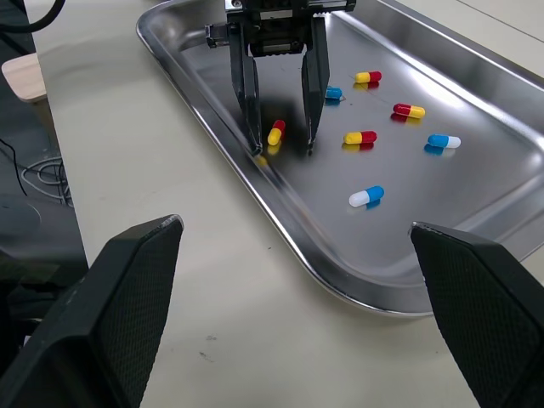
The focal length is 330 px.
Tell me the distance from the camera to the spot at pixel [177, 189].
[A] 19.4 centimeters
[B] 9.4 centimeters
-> A
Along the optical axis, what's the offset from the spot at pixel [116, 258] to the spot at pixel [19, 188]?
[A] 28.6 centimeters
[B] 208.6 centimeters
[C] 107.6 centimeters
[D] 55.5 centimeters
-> C
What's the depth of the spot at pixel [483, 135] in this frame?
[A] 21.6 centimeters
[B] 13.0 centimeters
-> A
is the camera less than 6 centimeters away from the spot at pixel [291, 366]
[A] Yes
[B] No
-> B
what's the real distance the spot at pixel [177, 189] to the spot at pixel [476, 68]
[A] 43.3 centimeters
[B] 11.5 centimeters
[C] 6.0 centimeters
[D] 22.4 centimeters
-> D
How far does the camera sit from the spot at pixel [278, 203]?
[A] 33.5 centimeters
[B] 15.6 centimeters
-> B
